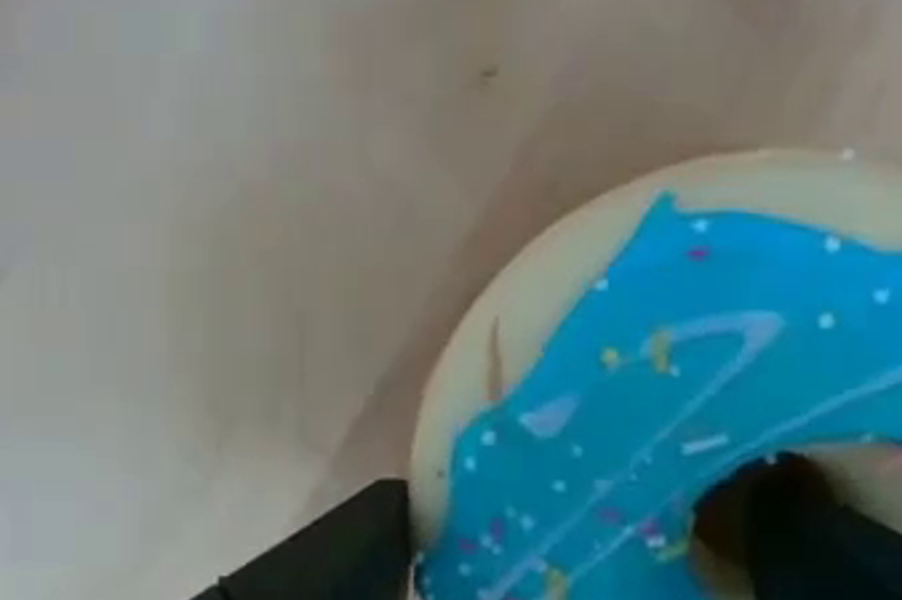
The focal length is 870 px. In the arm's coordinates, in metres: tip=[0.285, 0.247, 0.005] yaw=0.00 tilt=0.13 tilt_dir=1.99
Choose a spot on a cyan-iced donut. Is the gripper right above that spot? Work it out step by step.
Cyan-iced donut: at (641, 582)
Going straight down, the gripper lands at: (587, 522)
Gap right in the image ≈ 0.005 m
Gap up in the image ≈ 0.000 m
Image right, in the arm's axes = (cos(yaw), sin(yaw)) = (cos(0.00), sin(0.00)) = (1.000, 0.000)
Image up, in the arm's axes = (-sin(yaw), cos(yaw)) = (0.000, 1.000)
Move = gap right · image right + gap up · image up = 0.005 · (1.000, 0.000) + 0.000 · (0.000, 1.000) = (0.005, 0.000) m
Goal = tip + move = (0.285, 0.247) + (0.005, 0.000) = (0.290, 0.247) m
Distance to move = √(0.005² + 0.000²) = 0.005 m
Lined up (within 0.02 m)? 0.005 < 0.02, so yes
